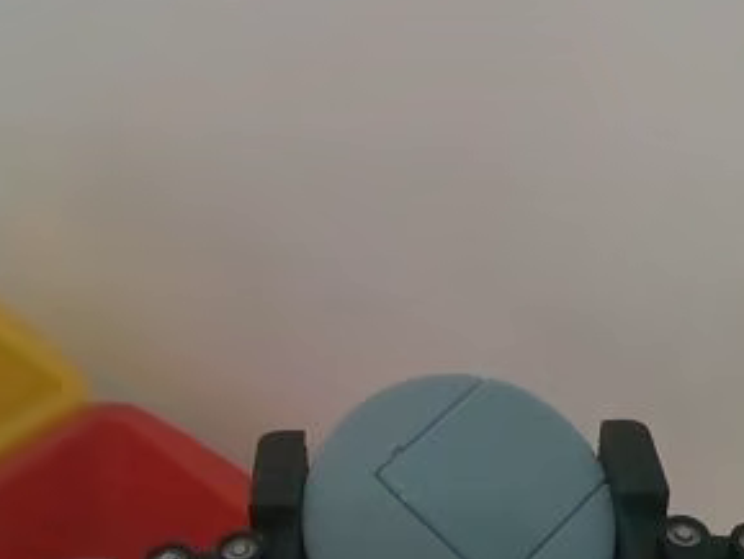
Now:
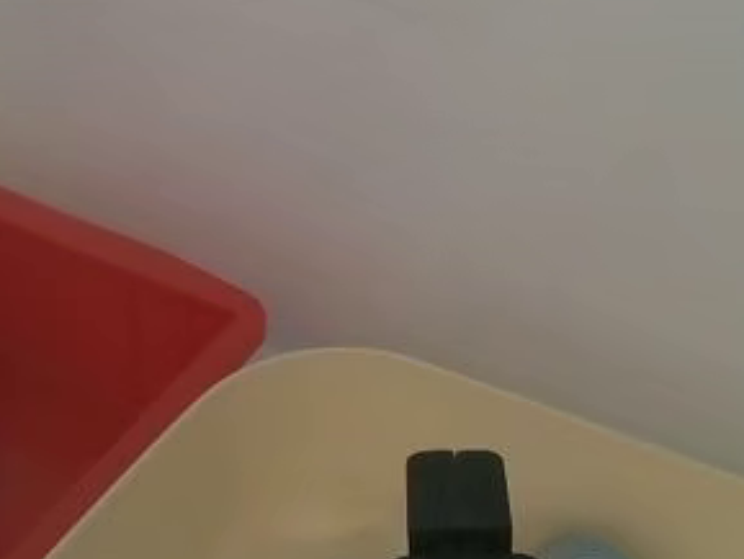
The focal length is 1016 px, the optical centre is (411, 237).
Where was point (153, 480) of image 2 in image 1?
out of view
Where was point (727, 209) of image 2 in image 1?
out of view
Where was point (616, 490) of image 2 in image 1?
out of view
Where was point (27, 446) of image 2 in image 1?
out of view
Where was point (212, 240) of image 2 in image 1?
hidden
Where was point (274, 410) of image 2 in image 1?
out of view
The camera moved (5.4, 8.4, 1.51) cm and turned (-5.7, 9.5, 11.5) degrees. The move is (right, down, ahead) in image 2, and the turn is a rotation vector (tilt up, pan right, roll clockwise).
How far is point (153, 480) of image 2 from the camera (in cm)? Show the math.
Same point in image 1: out of view, so can't triangulate
Depth ≈ 27.0 cm
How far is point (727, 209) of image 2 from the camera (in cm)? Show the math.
Same point in image 1: out of view, so can't triangulate
Depth ≈ 31.9 cm
